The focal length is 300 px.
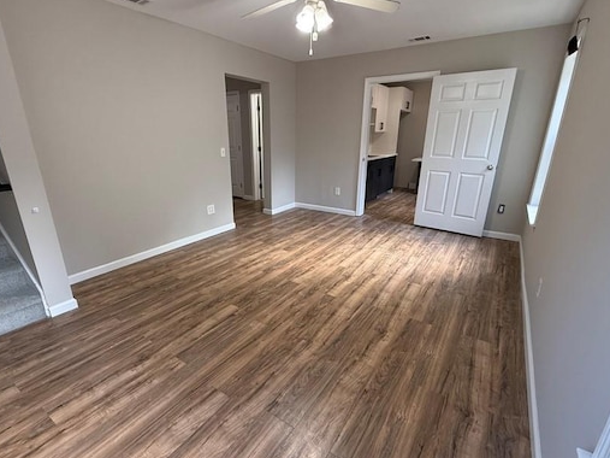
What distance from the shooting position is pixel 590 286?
1.19 meters

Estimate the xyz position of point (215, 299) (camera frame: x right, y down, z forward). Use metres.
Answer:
(-0.77, 0.60, 2.56)

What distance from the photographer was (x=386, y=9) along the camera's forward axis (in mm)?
2231

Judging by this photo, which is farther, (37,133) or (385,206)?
(385,206)

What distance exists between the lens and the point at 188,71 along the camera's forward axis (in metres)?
3.38

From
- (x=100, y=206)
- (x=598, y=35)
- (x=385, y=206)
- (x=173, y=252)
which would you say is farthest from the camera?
(x=385, y=206)

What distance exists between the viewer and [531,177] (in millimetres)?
3744

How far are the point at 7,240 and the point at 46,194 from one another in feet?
2.10

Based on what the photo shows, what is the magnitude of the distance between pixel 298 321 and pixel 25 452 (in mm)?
1591

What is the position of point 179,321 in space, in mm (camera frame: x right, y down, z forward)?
(-952, 698, 2250)

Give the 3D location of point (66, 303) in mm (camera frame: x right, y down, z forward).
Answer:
(-1893, 588, 2327)

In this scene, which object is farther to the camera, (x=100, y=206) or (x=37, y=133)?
(x=100, y=206)

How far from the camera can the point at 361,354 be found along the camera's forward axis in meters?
1.96

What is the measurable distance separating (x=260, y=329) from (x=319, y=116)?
152 inches

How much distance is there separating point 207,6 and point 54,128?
1712mm

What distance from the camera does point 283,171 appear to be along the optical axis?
5206mm

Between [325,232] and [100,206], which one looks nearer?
[100,206]

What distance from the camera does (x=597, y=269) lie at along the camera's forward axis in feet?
3.82

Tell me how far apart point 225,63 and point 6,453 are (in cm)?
396

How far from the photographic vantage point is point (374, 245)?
3865 mm

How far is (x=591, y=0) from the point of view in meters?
2.44

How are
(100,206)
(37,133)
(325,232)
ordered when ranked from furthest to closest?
(325,232)
(100,206)
(37,133)

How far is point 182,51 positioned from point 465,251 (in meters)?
3.94
